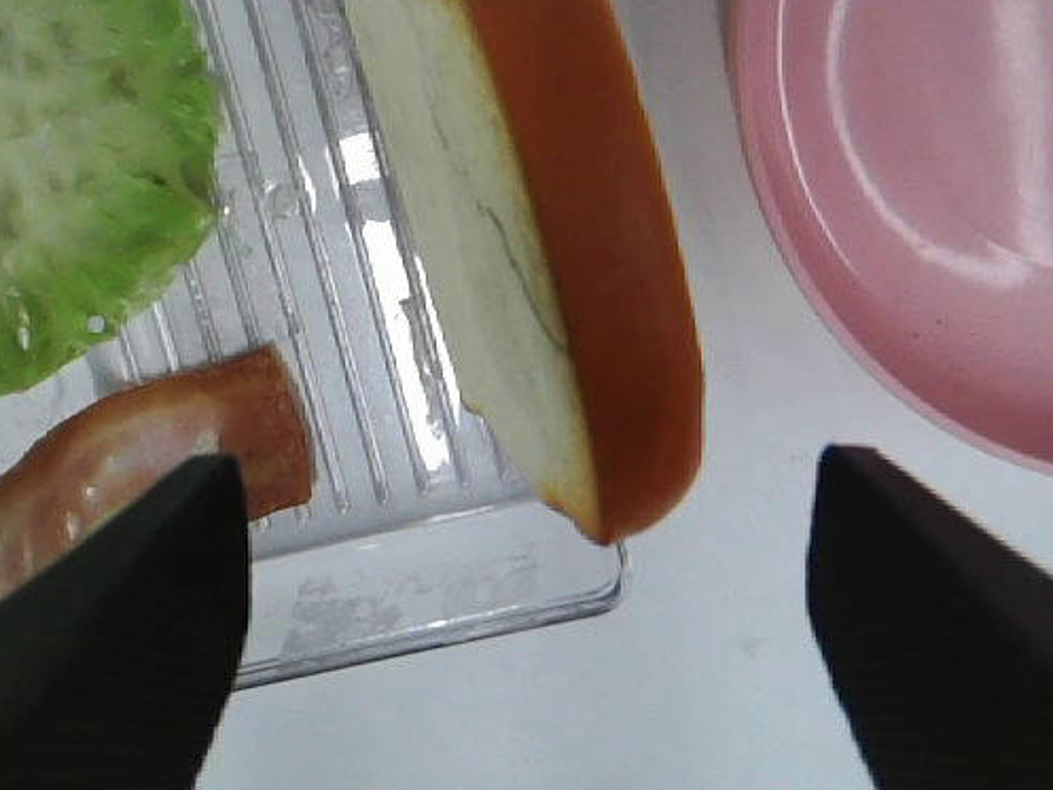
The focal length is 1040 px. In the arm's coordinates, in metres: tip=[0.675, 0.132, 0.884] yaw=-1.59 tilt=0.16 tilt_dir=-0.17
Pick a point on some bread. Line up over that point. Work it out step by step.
Bread: pixel (494, 58)
Where the gripper would land: (512, 390)
Gap right in the picture ≈ -0.004 m
Gap up in the picture ≈ 0.052 m
Picture right, in the arm's axes = (cos(yaw), sin(yaw)) = (cos(-1.59), sin(-1.59)) = (-0.019, -1.000)
Picture up, in the arm's axes = (-sin(yaw), cos(yaw)) = (1.000, -0.019)
Move = gap right × picture right + gap up × picture up = -0.004 × (-0.019, -1.000) + 0.052 × (1.000, -0.019) = (0.052, 0.003) m
Goal = tip + move = (0.675, 0.132) + (0.052, 0.003) = (0.727, 0.135) m
Length of the move = √(0.052² + 0.003²) = 0.052 m
Already lined up (within 0.02 m)? 0.052 ≥ 0.02, so no
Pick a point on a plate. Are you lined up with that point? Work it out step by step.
Plate: pixel (969, 20)
Where the gripper would land: (512, 390)
Gap right in the picture ≈ 0.113 m
Gap up in the picture ≈ 0.061 m
Picture right, in the arm's axes = (cos(yaw), sin(yaw)) = (cos(-1.59), sin(-1.59)) = (-0.019, -1.000)
Picture up, in the arm's axes = (-sin(yaw), cos(yaw)) = (1.000, -0.019)
Move = gap right × picture right + gap up × picture up = 0.113 × (-0.019, -1.000) + 0.061 × (1.000, -0.019) = (0.059, -0.114) m
Goal = tip + move = (0.675, 0.132) + (0.059, -0.114) = (0.734, 0.018) m
Length of the move = √(0.059² + (-0.114)²) = 0.128 m
Lined up (within 0.02 m)? 0.128 ≥ 0.02, so no
